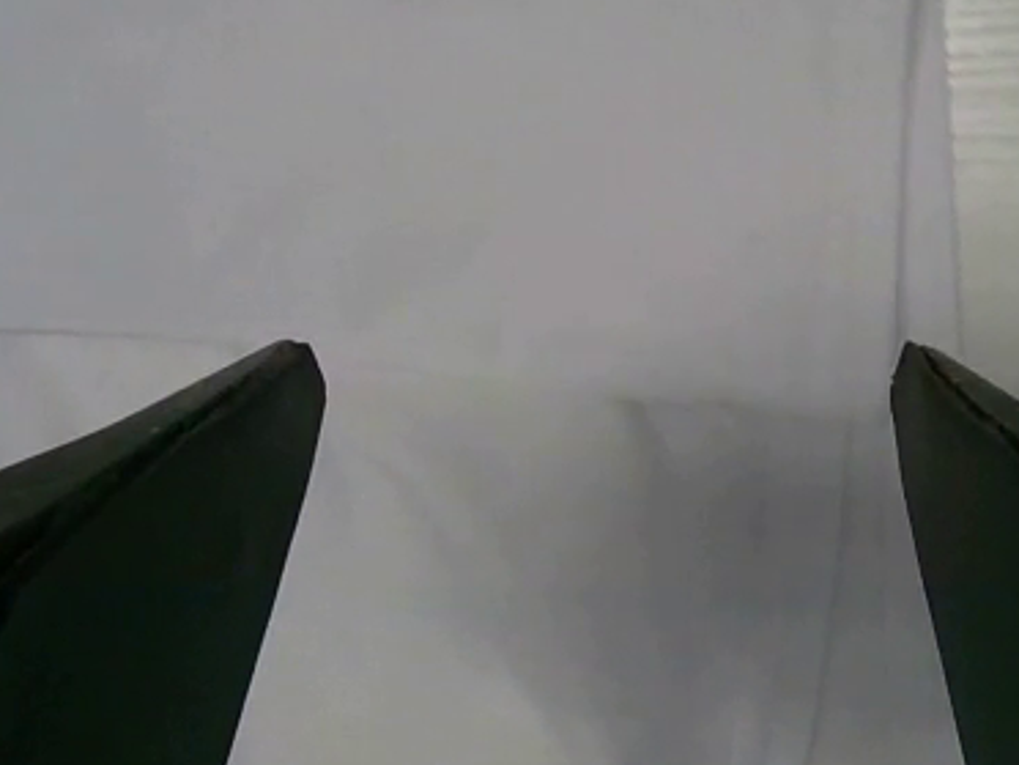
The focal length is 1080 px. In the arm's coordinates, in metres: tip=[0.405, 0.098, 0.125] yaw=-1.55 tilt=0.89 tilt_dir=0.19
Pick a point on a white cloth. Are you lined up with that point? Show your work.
White cloth: pixel (573, 146)
Going straight down, the gripper lands at: (722, 314)
Error right in the image ≈ -0.036 m
Error up in the image ≈ 0.041 m
Image right, in the arm's axes = (cos(yaw), sin(yaw)) = (cos(-1.55), sin(-1.55)) = (0.021, -1.000)
Image up, in the arm's axes = (-sin(yaw), cos(yaw)) = (1.000, 0.021)
Move = error right × image right + error up × image up = -0.036 × (0.021, -1.000) + 0.041 × (1.000, 0.021) = (0.040, 0.037) m
Goal = tip + move = (0.405, 0.098) + (0.040, 0.037) = (0.445, 0.135) m
Length of the move = √(0.040² + 0.037²) = 0.054 m
Lined up (within 0.02 m)? 0.054 ≥ 0.02, so no
